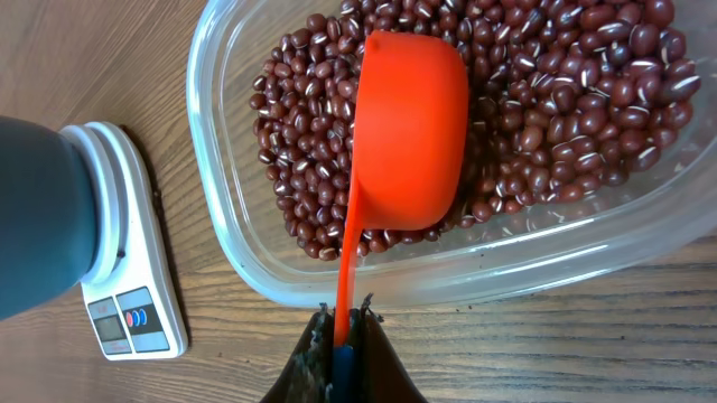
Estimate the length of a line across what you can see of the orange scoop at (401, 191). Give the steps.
Physical size ≈ 3.0 cm
Edges: (351, 187), (453, 197)
Size in the image = √((453 - 351)² + (197 - 187)²) = 102 px
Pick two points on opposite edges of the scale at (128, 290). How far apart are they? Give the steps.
Physical size ≈ 20.9 cm
Edges: (88, 123), (145, 358)
Size in the image = √((145 - 88)² + (358 - 123)²) = 242 px
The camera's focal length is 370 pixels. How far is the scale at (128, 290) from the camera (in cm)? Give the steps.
Depth = focal length × physical size / size in the image = 370 × 20.9 / 242 = 32.0 cm
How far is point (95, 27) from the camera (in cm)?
36.1
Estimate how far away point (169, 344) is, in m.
0.286
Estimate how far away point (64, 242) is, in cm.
26.4
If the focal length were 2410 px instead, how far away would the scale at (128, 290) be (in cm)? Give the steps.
Depth = focal length × physical size / size in the image = 2410 × 20.9 / 242 = 208.1 cm
